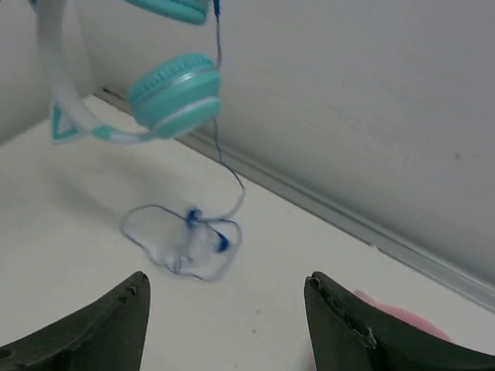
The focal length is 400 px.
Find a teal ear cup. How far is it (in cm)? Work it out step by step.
Position in the image: (174, 98)
Edge pixels: (135, 118), (219, 75)
Size in the image = √((219 − 135)² + (118 − 75)²) = 94 px
Physical size ≈ 8.1 cm
Distance = focal length × physical size / size in the image = 400 × 8.1 / 94 = 34.5 cm
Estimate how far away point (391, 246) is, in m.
0.588
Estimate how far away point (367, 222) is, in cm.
61.9
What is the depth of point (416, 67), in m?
0.460
